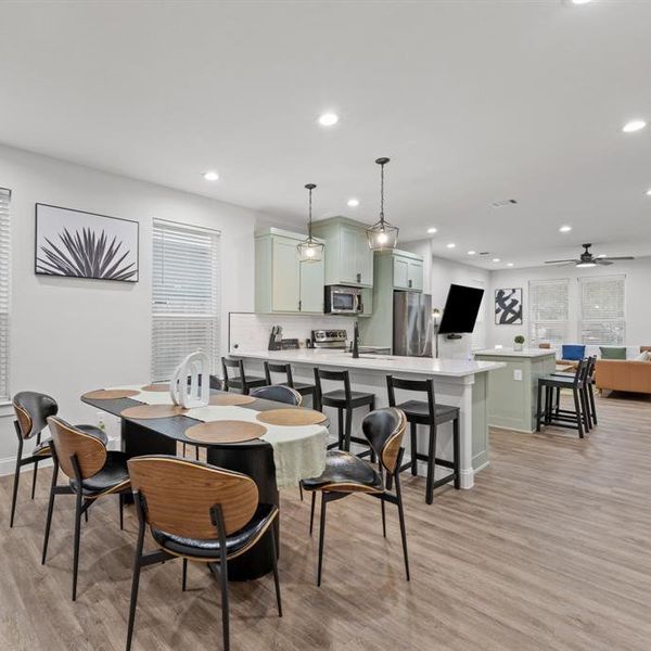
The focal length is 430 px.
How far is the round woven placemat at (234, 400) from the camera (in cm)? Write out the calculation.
Endpoints: (209, 399), (254, 399)
Actual size ≈ 28.7 cm
Size in pixels = 254 - 209 = 45 px
Distance from the camera = focal length · actual size / size in pixels = 430 · 28.7 / 45 = 274.2 cm
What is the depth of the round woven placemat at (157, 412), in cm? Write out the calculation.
Endpoints: (120, 412), (184, 411)
Actual size ≈ 35.8 cm
Size in pixels = √((184 - 120)² + (412 - 411)²) = 64 px
Distance from the camera = focal length · actual size / size in pixels = 430 · 35.8 / 64 = 240.5 cm
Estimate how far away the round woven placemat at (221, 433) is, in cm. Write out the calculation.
Endpoints: (185, 432), (266, 432)
Actual size ≈ 37.1 cm
Size in pixels = 266 - 185 = 81 px
Distance from the camera = focal length · actual size / size in pixels = 430 · 37.1 / 81 = 197.0 cm
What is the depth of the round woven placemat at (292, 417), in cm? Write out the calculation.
Endpoints: (257, 416), (326, 417)
Actual size ≈ 36.8 cm
Size in pixels = √((326 - 257)² + (417 - 416)²) = 69 px
Distance from the camera = focal length · actual size / size in pixels = 430 · 36.8 / 69 = 229.3 cm
